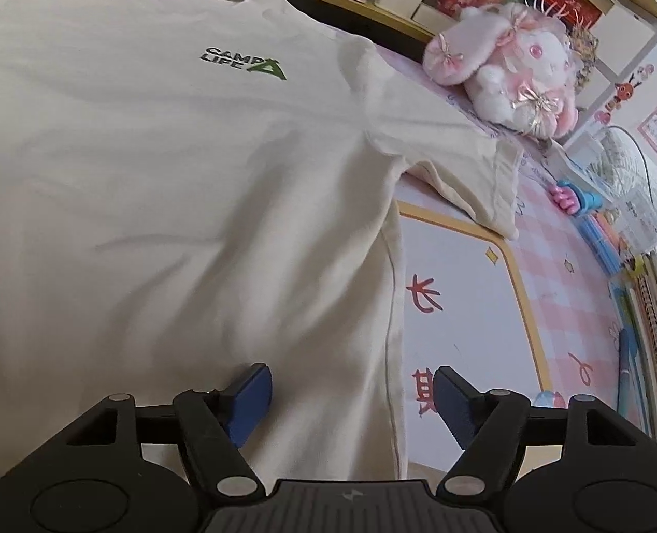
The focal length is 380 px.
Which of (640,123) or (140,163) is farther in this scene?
(640,123)

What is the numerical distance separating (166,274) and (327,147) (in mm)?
152

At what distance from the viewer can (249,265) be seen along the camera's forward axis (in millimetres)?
190

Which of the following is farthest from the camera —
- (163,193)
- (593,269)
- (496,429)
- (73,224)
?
(593,269)

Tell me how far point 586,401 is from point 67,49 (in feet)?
1.27

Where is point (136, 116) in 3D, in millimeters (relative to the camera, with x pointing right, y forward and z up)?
(-126, 216, 98)

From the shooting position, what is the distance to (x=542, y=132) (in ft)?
1.45

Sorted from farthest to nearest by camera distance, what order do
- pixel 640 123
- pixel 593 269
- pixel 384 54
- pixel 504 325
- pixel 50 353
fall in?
pixel 640 123, pixel 384 54, pixel 593 269, pixel 504 325, pixel 50 353

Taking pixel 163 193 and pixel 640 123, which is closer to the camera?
pixel 163 193

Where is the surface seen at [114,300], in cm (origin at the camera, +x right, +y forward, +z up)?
(-9.5, 15.2, -1.4)

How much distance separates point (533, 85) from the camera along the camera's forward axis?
0.40 m

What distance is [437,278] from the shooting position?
243 mm

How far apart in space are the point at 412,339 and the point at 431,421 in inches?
1.85

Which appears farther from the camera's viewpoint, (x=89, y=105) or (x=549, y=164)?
(x=549, y=164)

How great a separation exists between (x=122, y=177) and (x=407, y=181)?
0.20 metres

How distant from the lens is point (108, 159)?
19.0 centimetres

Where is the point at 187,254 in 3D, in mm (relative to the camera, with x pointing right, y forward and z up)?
(-68, 180, 6)

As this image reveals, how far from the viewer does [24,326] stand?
127mm

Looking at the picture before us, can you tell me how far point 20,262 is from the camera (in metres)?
0.14

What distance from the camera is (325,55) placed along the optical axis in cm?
36.1

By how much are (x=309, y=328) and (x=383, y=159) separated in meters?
0.14

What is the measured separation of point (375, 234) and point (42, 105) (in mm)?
242

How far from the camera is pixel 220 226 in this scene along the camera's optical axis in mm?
196
